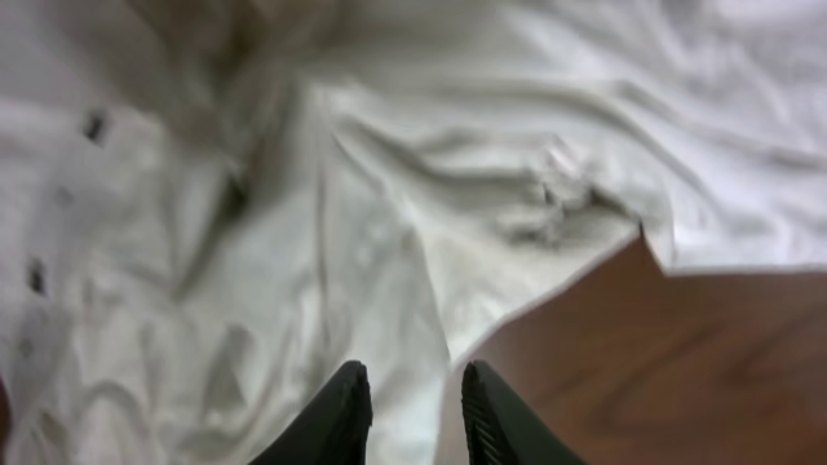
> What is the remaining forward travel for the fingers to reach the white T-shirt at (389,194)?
That'd be 0.08m.
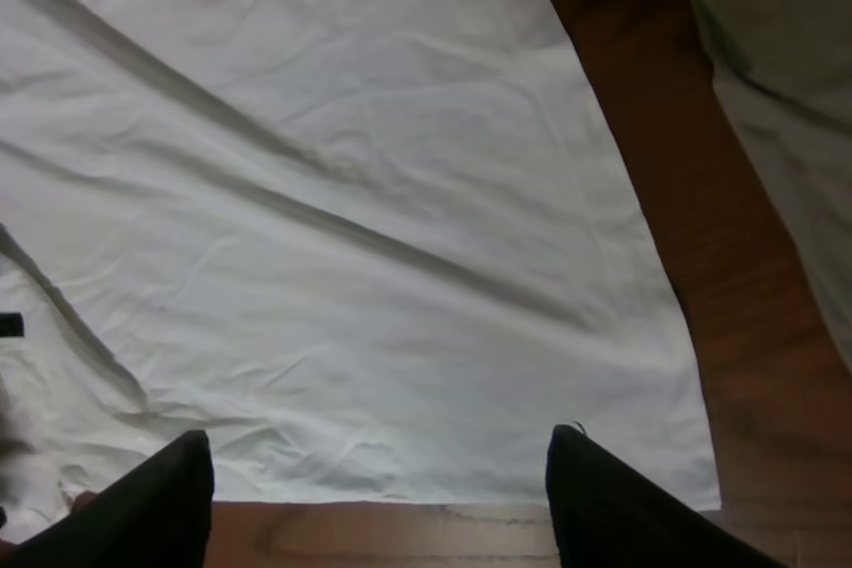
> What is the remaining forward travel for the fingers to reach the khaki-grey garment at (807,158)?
That'd be 0.15m.
